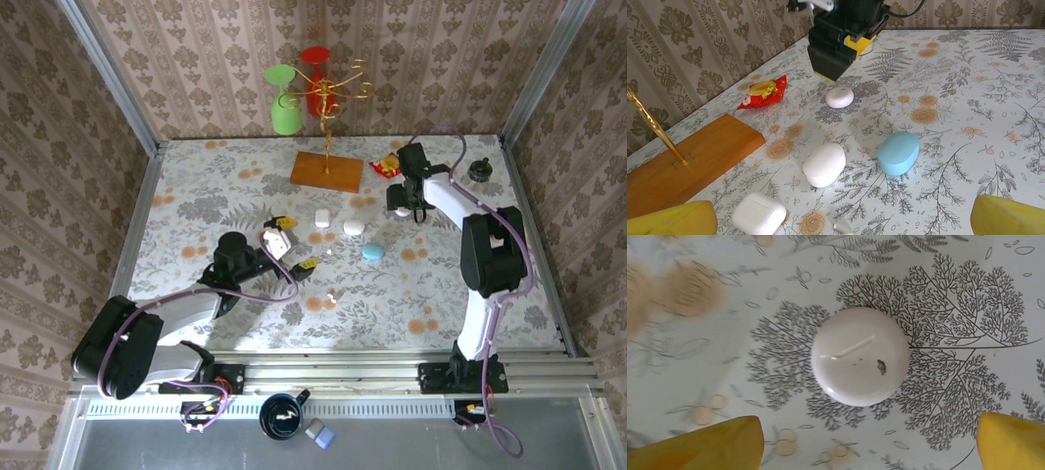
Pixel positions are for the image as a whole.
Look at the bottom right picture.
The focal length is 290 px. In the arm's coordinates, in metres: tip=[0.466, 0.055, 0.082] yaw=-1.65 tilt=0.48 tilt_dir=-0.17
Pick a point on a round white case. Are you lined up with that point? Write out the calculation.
Round white case: pixel (861, 365)
Going straight down, the gripper lands at: (864, 396)
Error right in the image ≈ -0.001 m
Error up in the image ≈ 0.015 m
Image right, in the arm's axes = (cos(yaw), sin(yaw)) = (cos(-1.65), sin(-1.65)) = (-0.079, -0.997)
Image up, in the arm's axes = (-sin(yaw), cos(yaw)) = (0.997, -0.079)
Move = error right × image right + error up × image up = -0.001 × (-0.079, -0.997) + 0.015 × (0.997, -0.079) = (0.015, 0.000) m
Target = tip + move = (0.466, 0.055) + (0.015, 0.000) = (0.481, 0.055) m
Length of the move = √(0.015² + 0.000²) = 0.015 m
Lined up (within 0.02 m)? 0.015 < 0.02, so yes
